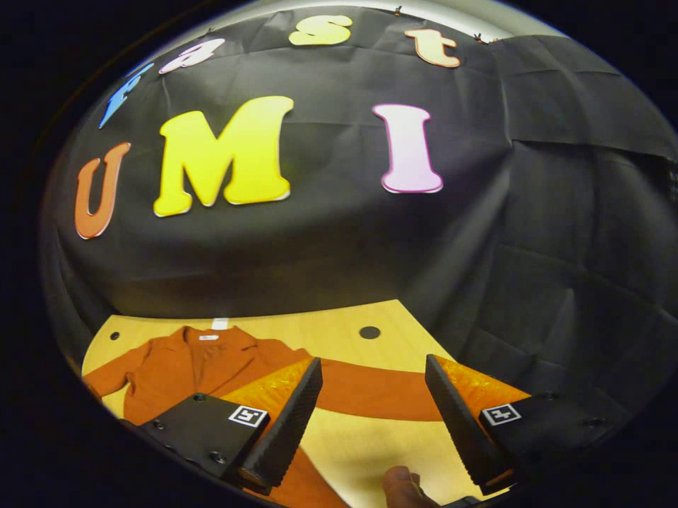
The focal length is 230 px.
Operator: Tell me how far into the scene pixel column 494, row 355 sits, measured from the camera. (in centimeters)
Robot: About 59.4 cm
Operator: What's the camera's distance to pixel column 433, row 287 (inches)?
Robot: About 27.0 in
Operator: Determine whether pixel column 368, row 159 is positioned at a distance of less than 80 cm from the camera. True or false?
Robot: True
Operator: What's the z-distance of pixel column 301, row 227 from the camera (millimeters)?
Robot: About 519 mm
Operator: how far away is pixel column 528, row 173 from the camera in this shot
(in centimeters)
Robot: About 49.7 cm
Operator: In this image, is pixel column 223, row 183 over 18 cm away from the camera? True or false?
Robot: True
